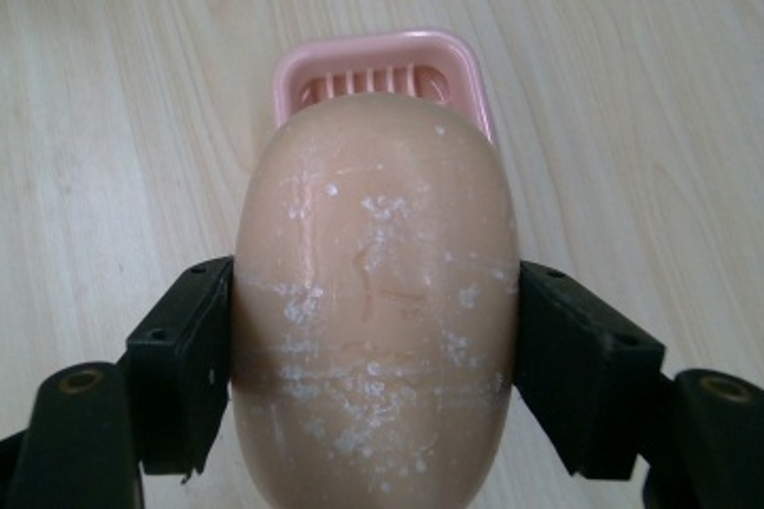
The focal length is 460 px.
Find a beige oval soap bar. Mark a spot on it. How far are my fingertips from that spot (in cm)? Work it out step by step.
Where the fingertips would meet: at (360, 281), depth ≈ 11.2 cm
Beige oval soap bar: at (376, 259), depth ≈ 7.1 cm
Forward = object depth - fingertip depth = 7.1 - 11.2 = -4.1 cm
Right of the fingertips ≈ -0.1 cm
Down from the fingertips ≈ -0.6 cm
Distance = √(forward² + right² + down²) = √((-4.1)² + (-0.1)² + (-0.6)²) = 4.1 cm
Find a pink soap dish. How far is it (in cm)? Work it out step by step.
Pixel: (417, 62)
Edge pixels: (277, 72), (482, 88)
Size in pixels = √((482 - 277)² + (88 - 72)²) = 206 px
Physical size ≈ 8.3 cm
Depth = focal length × physical size / size in pixels = 460 × 8.3 / 206 = 18.5 cm
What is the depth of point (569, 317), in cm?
7.2
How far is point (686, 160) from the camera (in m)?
0.217
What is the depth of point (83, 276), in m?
0.205
